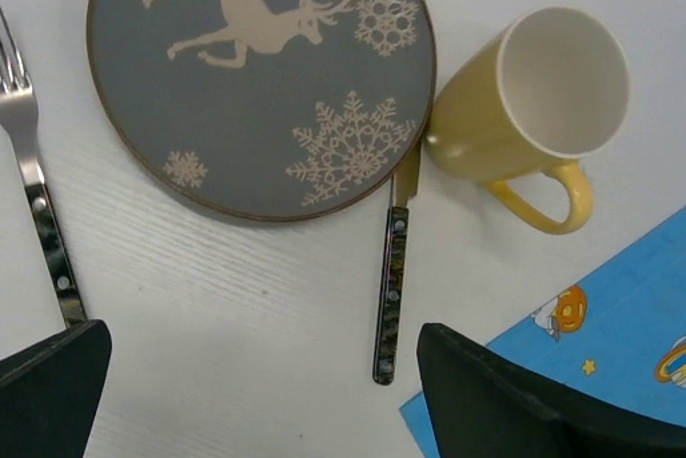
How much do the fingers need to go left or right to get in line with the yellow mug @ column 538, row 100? 15.5cm right
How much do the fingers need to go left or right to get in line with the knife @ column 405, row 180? 8.5cm right
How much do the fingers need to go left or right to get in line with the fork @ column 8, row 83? 15.4cm left
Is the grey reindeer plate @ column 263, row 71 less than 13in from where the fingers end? yes
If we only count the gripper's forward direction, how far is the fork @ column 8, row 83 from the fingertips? 19.1cm
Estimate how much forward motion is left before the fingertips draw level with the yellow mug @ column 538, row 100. 19.0cm
